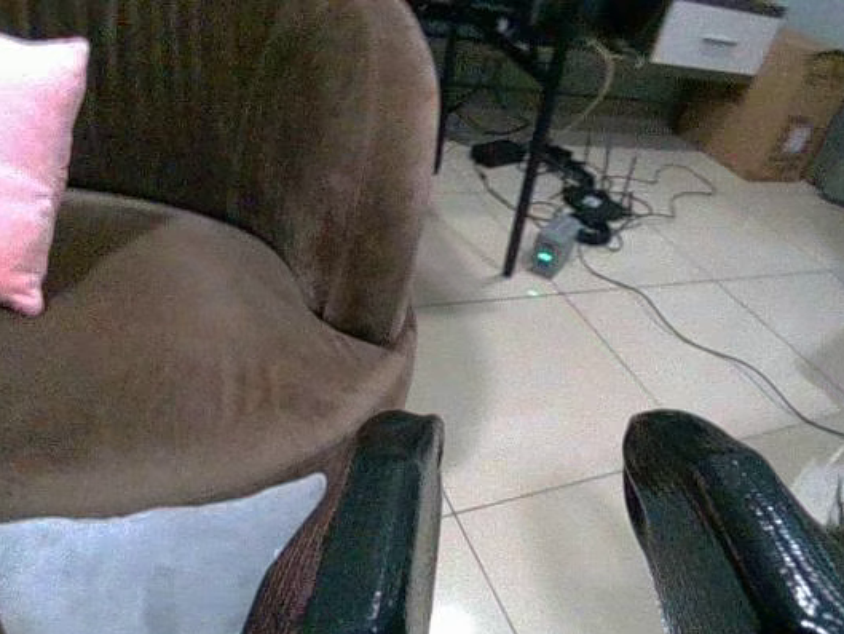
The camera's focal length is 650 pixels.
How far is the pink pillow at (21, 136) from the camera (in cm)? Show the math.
Real size ≈ 26.0 cm
Edges: (5, 304), (30, 42)
Apparent size = √((30 − 5)² + (304 − 42)²) = 263 px
Depth = focal length × real size ÷ apparent size = 650 × 26.0 ÷ 263 = 64.3 cm
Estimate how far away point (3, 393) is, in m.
0.573
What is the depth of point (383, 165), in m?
0.673
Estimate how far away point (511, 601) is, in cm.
97.7
